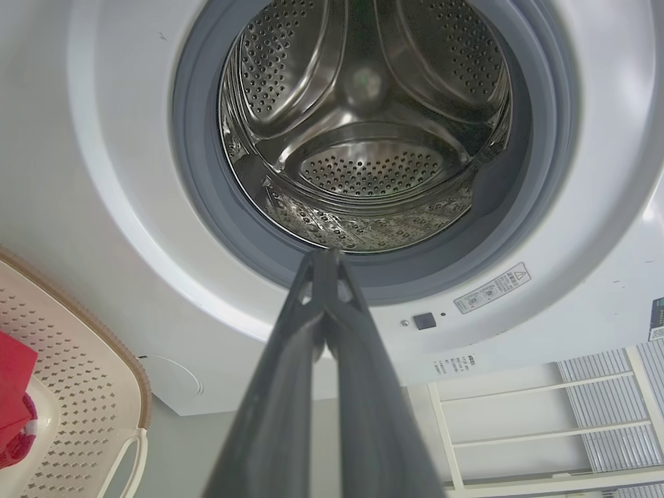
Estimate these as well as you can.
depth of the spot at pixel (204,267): 40.0 cm.
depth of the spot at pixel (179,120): 30.2 cm.
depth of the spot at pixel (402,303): 40.0 cm.
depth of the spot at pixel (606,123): 26.1 cm.
